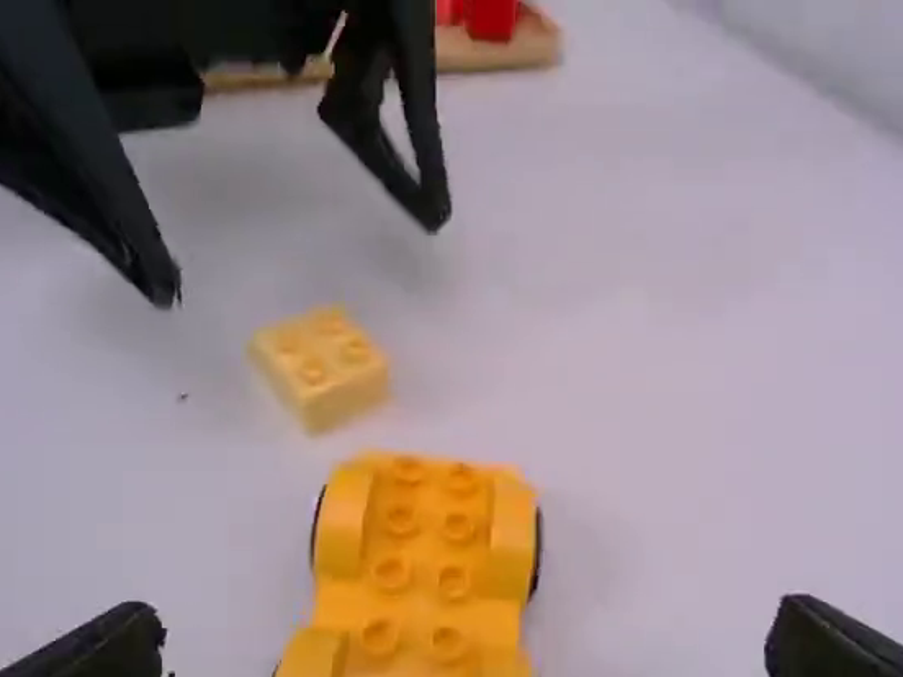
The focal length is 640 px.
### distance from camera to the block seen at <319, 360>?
20.8 cm

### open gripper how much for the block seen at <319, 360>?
3.6 cm

